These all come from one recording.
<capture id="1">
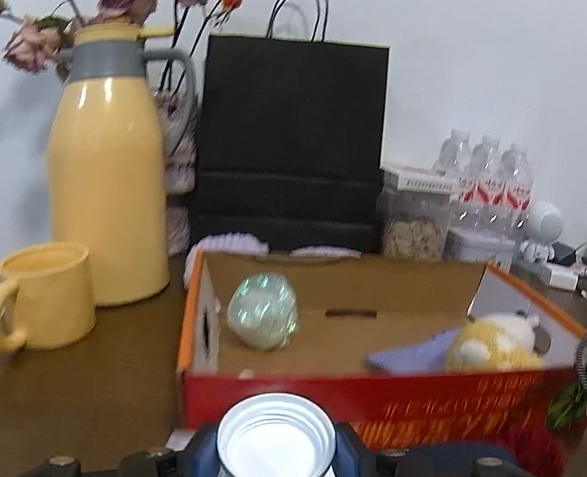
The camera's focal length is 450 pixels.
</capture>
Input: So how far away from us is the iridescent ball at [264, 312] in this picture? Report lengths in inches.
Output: 14.5 inches.
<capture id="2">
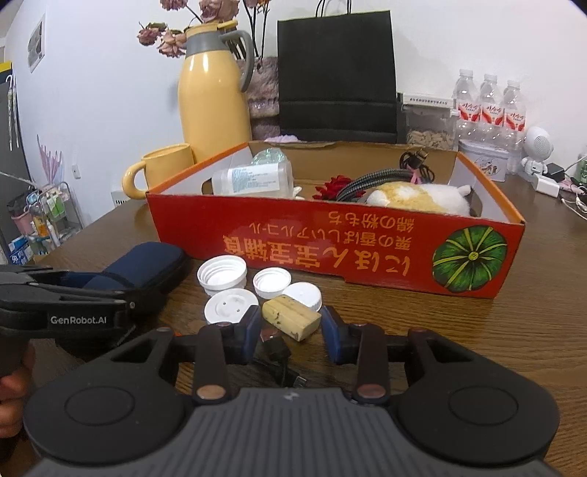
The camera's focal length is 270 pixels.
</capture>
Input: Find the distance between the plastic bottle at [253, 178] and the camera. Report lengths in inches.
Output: 10.9 inches.
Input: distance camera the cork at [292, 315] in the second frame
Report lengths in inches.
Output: 6.0 inches.
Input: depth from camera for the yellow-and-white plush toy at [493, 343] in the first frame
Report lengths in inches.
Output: 12.3 inches.
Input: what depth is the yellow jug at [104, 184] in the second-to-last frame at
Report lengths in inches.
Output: 16.7 inches.
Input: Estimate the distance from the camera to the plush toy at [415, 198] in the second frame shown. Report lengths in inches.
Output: 8.3 inches.
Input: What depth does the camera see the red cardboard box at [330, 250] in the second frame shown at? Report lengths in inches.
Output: 7.8 inches.
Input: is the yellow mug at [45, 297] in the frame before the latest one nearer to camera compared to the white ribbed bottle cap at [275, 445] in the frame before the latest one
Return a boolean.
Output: False
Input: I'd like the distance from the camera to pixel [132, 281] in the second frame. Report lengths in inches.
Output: 7.2 inches.
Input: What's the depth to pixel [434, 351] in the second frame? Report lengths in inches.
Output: 3.0 inches.
